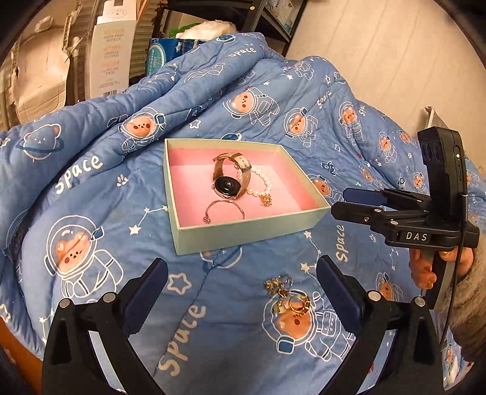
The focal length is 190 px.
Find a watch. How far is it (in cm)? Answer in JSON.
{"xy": [229, 182], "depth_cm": 26.9}
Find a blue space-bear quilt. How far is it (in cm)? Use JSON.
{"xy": [91, 188], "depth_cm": 16.6}
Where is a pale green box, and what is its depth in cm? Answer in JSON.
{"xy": [243, 232], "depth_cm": 19.1}
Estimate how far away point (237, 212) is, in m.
0.25
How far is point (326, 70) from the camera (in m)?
0.36
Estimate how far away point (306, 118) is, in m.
0.39
